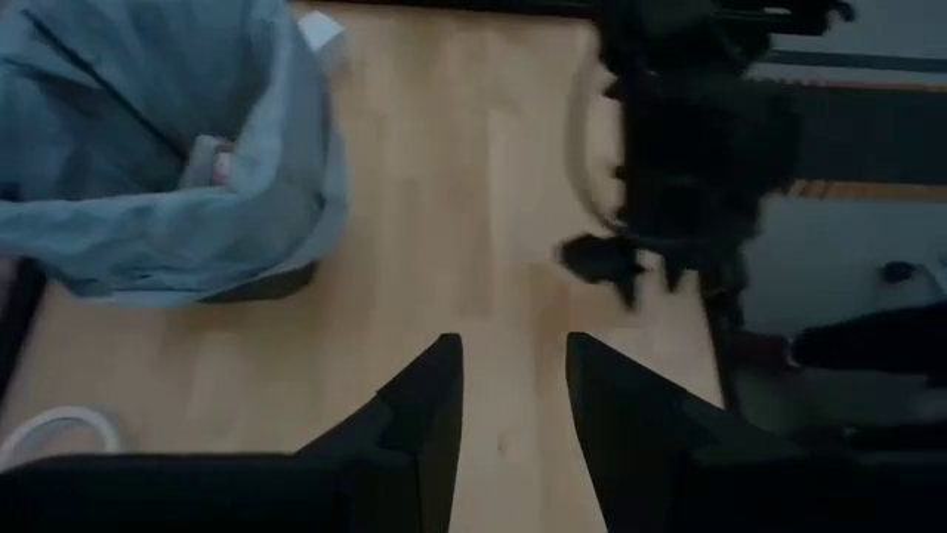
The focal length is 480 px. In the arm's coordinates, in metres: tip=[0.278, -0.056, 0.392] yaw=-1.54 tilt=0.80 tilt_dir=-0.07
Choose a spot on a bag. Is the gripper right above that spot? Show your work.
Bag: at (136, 74)
Spot straight below the gripper: (448, 466)
Gap right in the picture ≈ -0.270 m
Gap up in the picture ≈ 0.284 m
Picture right, in the arm's axes = (cos(yaw), sin(yaw)) = (cos(-1.54), sin(-1.54)) = (0.031, -1.000)
Picture up, in the arm's axes = (-sin(yaw), cos(yaw)) = (1.000, 0.031)
Move = gap right × picture right + gap up × picture up = -0.270 × (0.031, -1.000) + 0.284 × (1.000, 0.031) = (0.276, 0.279) m
New position = tip + move = (0.278, -0.056) + (0.276, 0.279) = (0.554, 0.223) m
Length of the move = √(0.276² + 0.279²) = 0.392 m
Lined up (within 0.02 m)? 0.392 ≥ 0.02, so no
